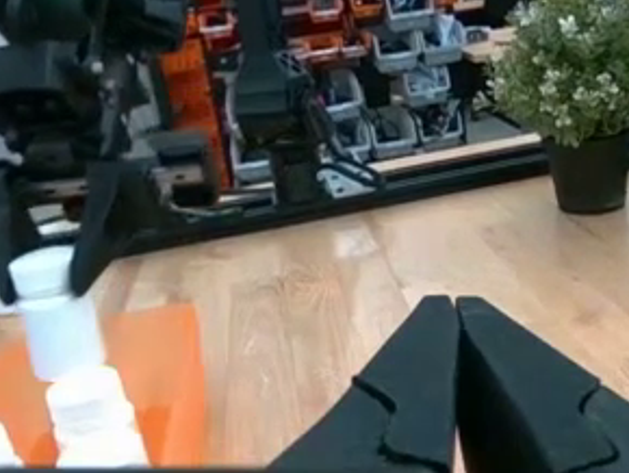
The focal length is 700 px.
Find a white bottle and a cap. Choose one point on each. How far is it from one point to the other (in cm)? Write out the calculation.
White bottle: at (57, 315), depth ≈ 38.7 cm
Cap: at (37, 267), depth ≈ 38.6 cm
Difference in the image plane ≈ 2.9 cm
Depth difference = 38.7 − 38.6 = 0.1 cm
Straight-line distance = √(difference in the image plane² + depth difference²) = √(2.9² + 0.1²) = 2.9 cm
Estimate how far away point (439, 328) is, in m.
0.091
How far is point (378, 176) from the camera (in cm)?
83.1
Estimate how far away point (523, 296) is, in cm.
56.6
